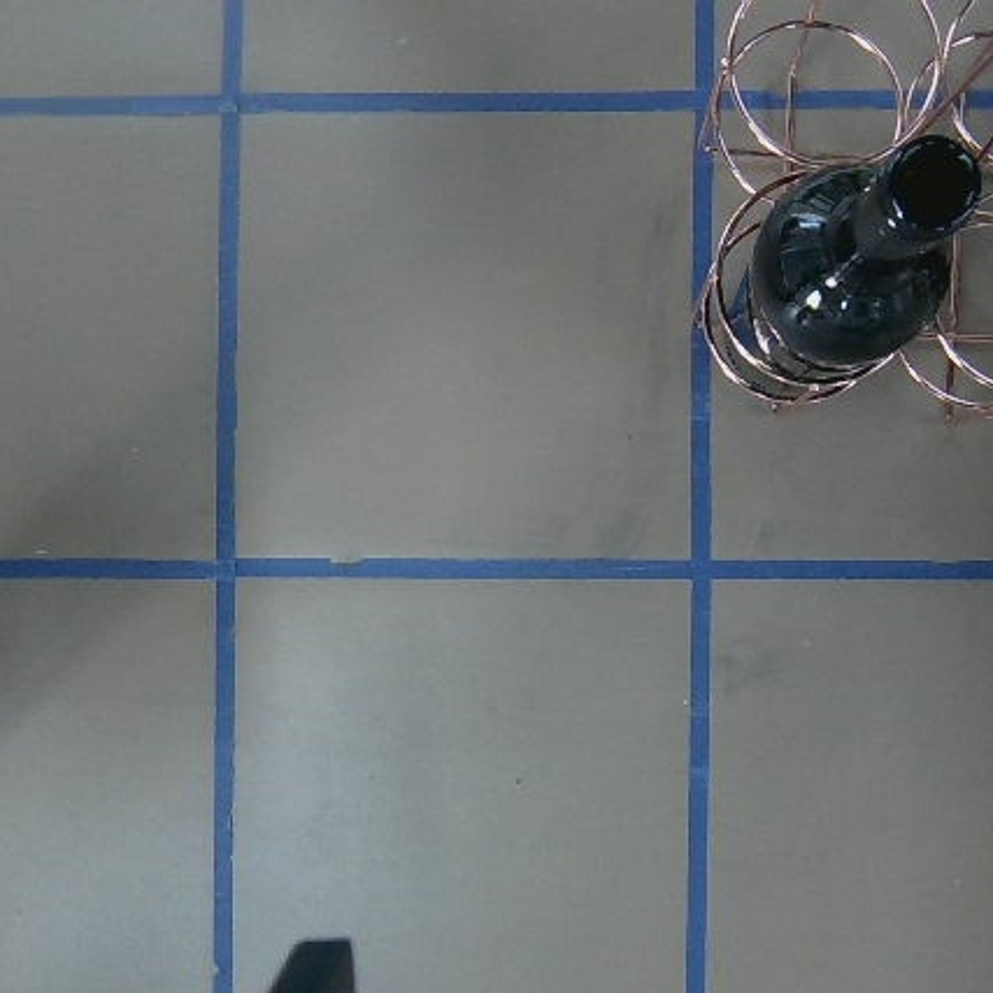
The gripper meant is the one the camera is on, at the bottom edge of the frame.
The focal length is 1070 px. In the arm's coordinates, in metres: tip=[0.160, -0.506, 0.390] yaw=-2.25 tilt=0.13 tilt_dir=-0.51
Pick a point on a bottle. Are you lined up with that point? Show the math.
Bottle: pixel (847, 277)
Spot straight below the gripper: (641, 702)
Offset right in the image ≈ 0.069 m
Offset up in the image ≈ 0.160 m
Image right, in the arm's axes = (cos(yaw), sin(yaw)) = (cos(-2.25), sin(-2.25)) = (-0.628, -0.778)
Image up, in the arm's axes = (-sin(yaw), cos(yaw)) = (0.778, -0.628)
Move = offset right · image right + offset up · image up = 0.069 · (-0.628, -0.778) + 0.160 · (0.778, -0.628) = (0.081, -0.154) m
New position = tip + move = (0.160, -0.506) + (0.081, -0.154) = (0.241, -0.660) m
Length of the move = √(0.081² + (-0.154)²) = 0.174 m
Lined up (within 0.02 m)? 0.174 ≥ 0.02, so no
